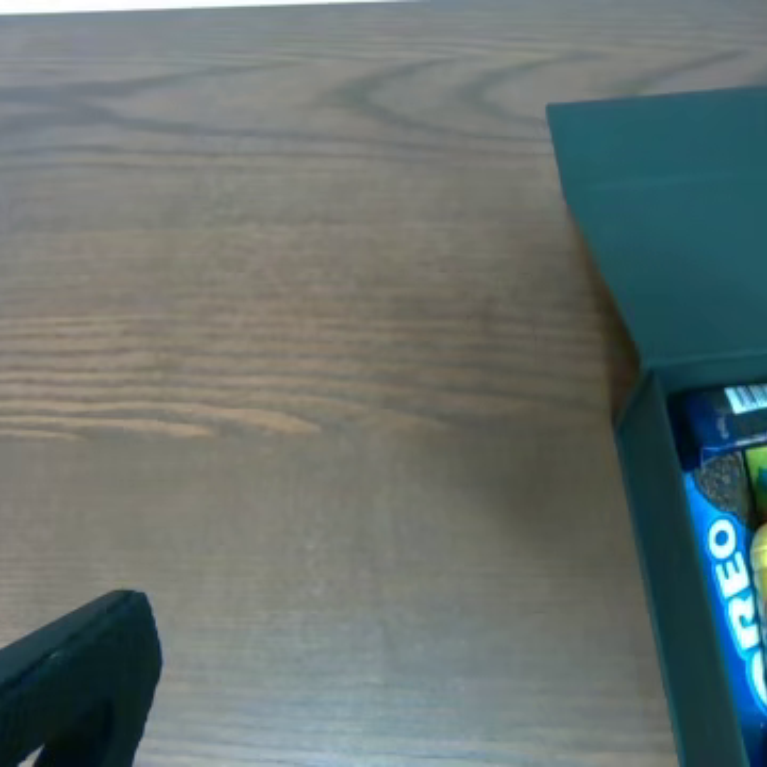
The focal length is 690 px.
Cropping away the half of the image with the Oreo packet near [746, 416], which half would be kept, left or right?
left
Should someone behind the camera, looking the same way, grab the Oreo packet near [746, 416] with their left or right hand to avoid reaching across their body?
right
